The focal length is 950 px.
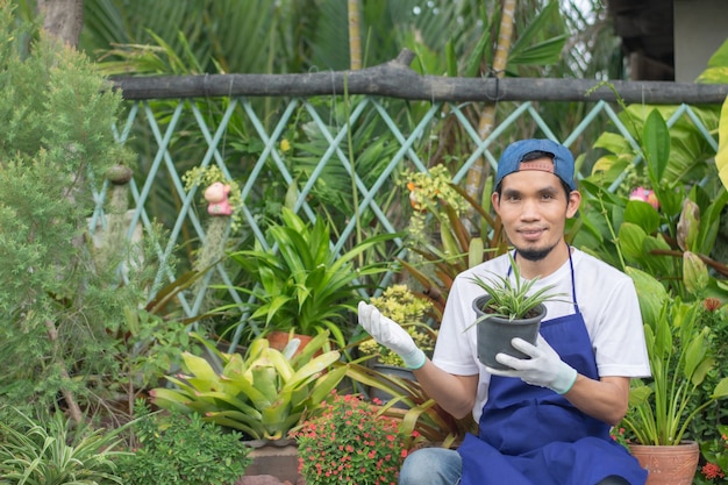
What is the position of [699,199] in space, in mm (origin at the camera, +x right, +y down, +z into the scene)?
(1325, -170, 3764)

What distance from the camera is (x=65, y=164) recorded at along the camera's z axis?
303 cm

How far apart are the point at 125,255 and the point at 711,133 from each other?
7.97ft

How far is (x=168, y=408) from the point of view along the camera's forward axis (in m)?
3.18

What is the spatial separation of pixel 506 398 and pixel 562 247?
422 millimetres

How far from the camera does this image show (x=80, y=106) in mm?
2982

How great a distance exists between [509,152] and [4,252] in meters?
1.48

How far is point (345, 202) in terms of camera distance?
13.4ft

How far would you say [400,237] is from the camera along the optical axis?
3955 millimetres

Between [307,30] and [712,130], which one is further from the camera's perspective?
[307,30]

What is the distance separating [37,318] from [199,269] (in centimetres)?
120

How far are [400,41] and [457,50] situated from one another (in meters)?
1.36

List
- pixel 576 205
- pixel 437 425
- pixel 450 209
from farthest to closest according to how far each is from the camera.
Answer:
pixel 450 209, pixel 437 425, pixel 576 205

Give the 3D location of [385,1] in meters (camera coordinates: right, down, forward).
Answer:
(0.14, -1.58, 6.26)

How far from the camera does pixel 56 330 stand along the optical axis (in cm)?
309

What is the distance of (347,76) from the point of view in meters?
3.94

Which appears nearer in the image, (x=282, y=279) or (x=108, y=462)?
(x=108, y=462)

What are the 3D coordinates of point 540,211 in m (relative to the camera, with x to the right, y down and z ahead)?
(0.44, -0.08, 2.38)

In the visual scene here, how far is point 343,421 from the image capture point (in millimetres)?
2791

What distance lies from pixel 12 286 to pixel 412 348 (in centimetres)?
129

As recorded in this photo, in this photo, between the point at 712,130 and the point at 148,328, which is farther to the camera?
the point at 712,130

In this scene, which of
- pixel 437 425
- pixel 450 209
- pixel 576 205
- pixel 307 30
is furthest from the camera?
pixel 307 30

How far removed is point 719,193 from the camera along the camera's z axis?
12.7ft
